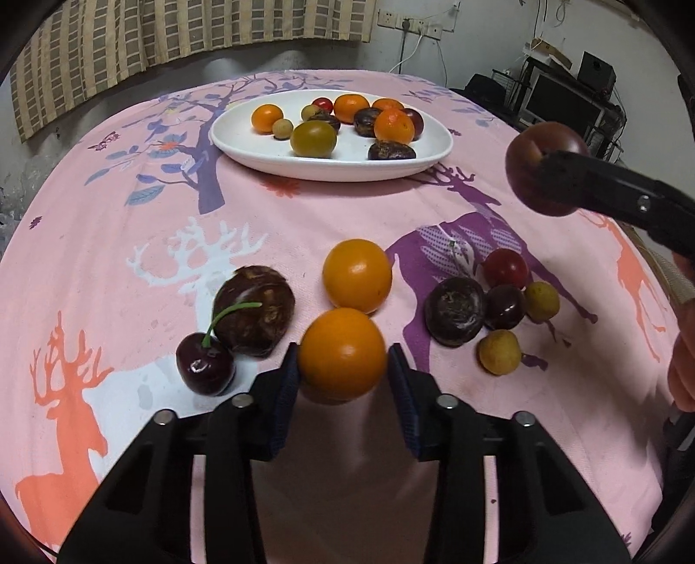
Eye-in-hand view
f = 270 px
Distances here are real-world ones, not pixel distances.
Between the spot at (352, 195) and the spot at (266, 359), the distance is 5.4 in.
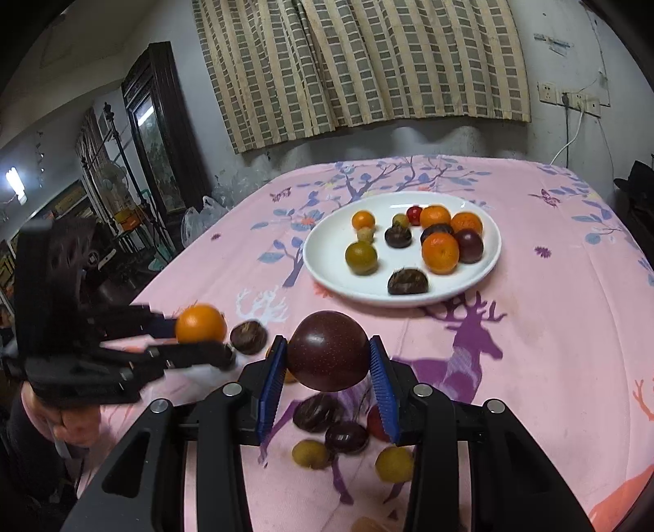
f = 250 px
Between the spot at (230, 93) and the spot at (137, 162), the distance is 42.1 in.
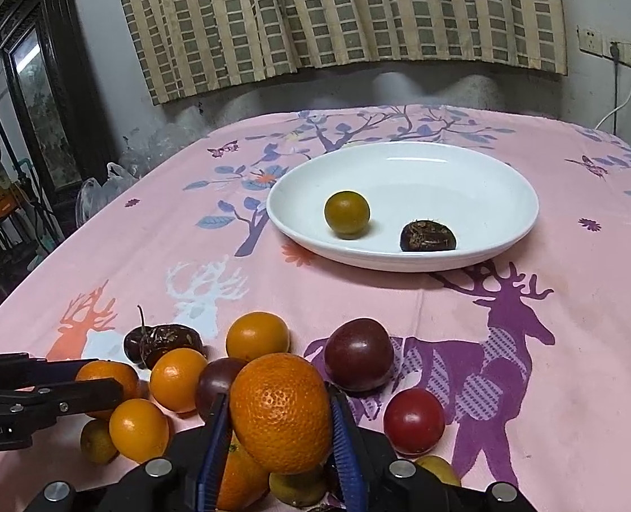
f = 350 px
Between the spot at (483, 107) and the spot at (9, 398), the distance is 46.9 in.
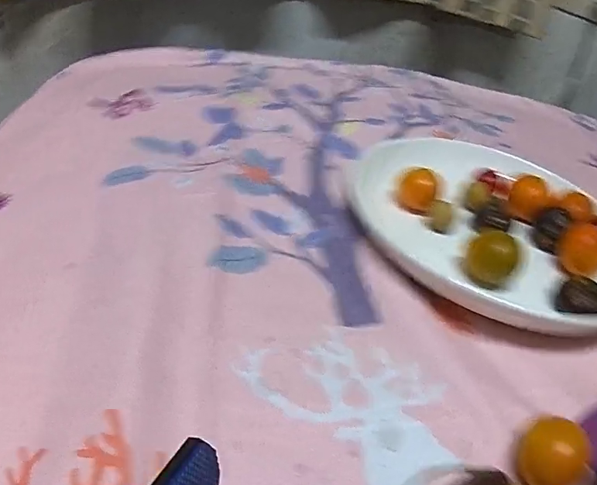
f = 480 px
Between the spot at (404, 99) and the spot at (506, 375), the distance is 16.4 in.
